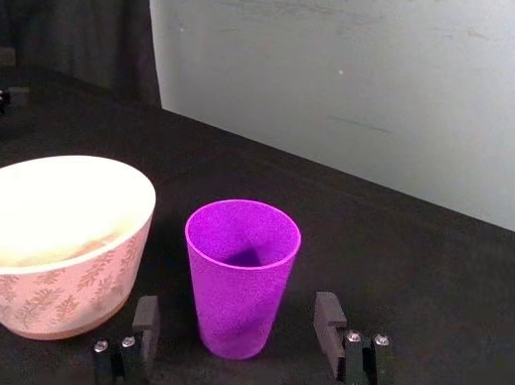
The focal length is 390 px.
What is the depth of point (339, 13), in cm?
68.1
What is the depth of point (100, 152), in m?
0.49
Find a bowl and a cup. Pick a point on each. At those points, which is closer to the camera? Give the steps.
Bowl: pixel (44, 236), depth ≈ 30.4 cm
Cup: pixel (243, 242), depth ≈ 25.5 cm
Comparison: 25.5 < 30.4
Closer: cup
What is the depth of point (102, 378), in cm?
12.5
